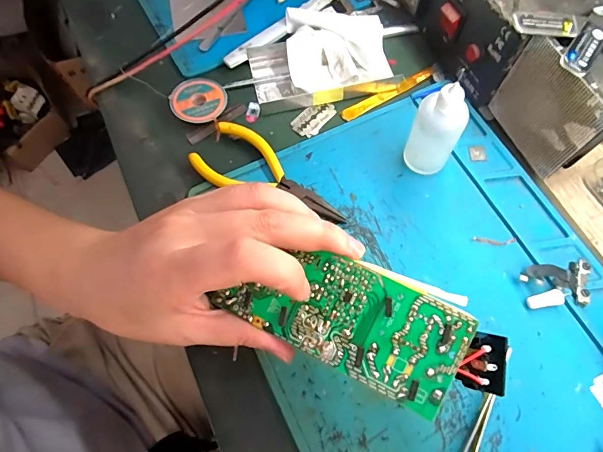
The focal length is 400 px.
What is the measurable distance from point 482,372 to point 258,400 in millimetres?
142

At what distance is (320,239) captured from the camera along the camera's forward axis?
0.206 m

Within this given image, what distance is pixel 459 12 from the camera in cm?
30.7

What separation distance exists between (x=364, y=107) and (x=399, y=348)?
219 mm

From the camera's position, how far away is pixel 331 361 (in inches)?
8.30

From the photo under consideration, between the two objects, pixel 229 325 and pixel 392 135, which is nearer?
pixel 229 325

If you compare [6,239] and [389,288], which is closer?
[389,288]

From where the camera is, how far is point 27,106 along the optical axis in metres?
1.180

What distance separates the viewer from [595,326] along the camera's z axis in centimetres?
26.4

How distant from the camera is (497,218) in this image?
0.301 metres

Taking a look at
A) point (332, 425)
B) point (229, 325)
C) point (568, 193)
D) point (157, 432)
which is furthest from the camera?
point (157, 432)

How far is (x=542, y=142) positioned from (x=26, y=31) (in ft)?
5.317

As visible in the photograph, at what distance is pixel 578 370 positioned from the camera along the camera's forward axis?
0.257 metres

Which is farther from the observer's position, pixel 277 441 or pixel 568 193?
pixel 568 193

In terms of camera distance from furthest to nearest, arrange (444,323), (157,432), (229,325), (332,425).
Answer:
(157,432) → (332,425) → (229,325) → (444,323)

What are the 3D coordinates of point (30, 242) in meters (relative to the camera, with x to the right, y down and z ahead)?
(-0.168, 0.010, 0.260)

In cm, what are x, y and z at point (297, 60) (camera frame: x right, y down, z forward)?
(-0.3, -14.8, 35.6)

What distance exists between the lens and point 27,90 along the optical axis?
1.182m

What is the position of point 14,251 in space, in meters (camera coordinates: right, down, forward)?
(-0.179, 0.016, 0.262)

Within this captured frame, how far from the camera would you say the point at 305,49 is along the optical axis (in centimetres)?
35.5

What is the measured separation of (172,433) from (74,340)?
142 mm

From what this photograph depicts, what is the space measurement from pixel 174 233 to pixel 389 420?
177 millimetres

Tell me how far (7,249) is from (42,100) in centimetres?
113.8
